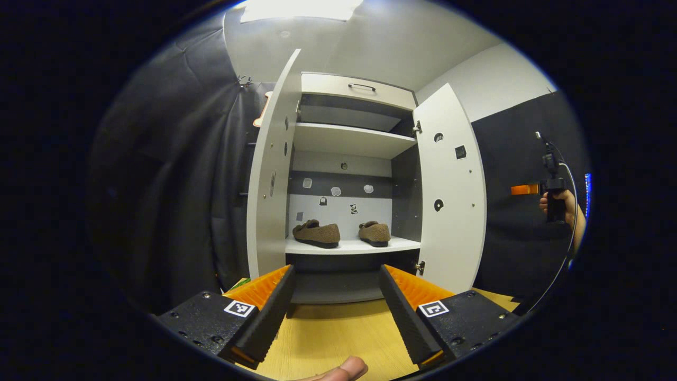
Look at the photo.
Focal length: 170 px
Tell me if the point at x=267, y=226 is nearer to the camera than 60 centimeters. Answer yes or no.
yes
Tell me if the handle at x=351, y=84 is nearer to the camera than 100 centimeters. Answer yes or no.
yes
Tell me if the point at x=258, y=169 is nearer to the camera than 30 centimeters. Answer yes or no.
yes
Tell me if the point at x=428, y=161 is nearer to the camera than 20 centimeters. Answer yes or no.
no
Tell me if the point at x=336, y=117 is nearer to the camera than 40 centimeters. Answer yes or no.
no
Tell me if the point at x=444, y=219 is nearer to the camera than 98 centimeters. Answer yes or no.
yes
